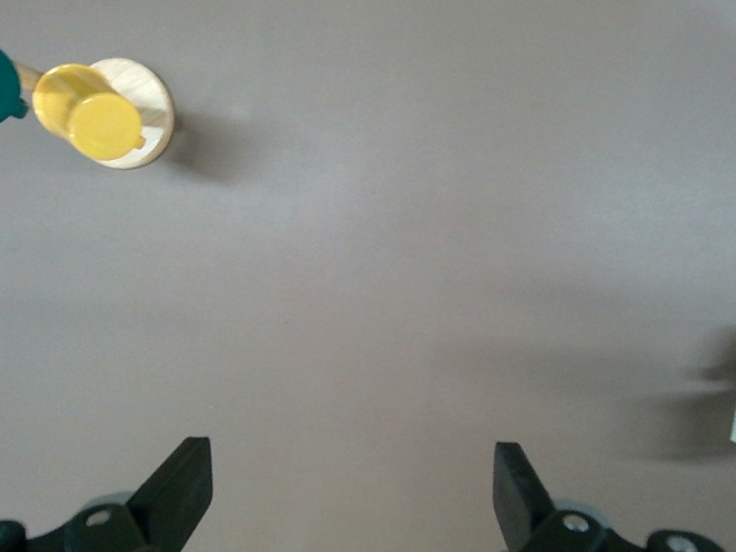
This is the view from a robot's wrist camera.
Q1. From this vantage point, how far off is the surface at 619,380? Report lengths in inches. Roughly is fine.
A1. 23 in

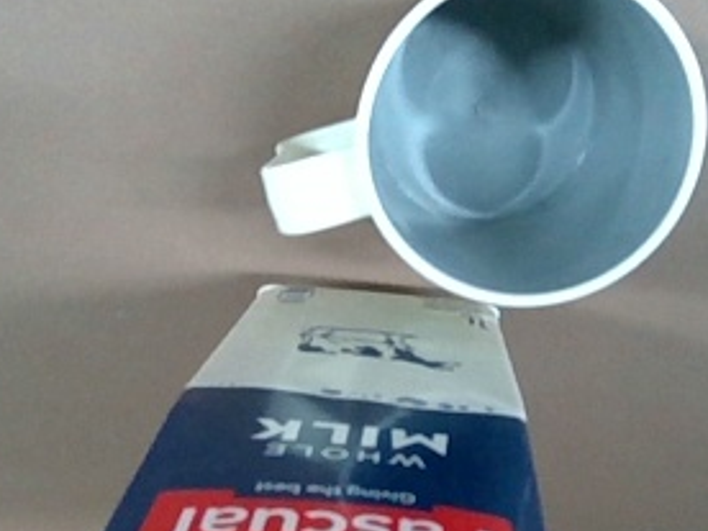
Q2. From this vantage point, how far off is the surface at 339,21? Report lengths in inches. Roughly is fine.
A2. 13 in

